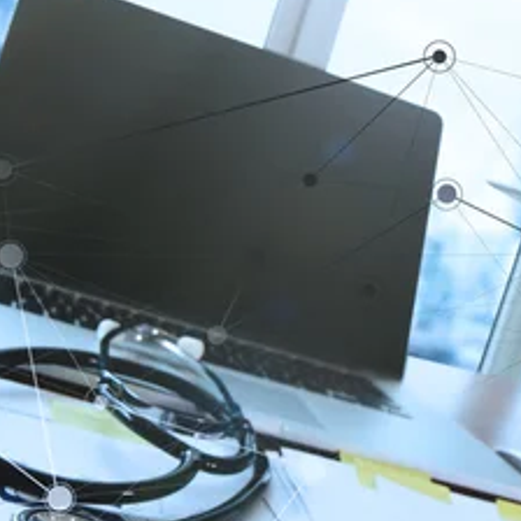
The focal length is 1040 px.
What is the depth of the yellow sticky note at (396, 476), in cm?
44.4
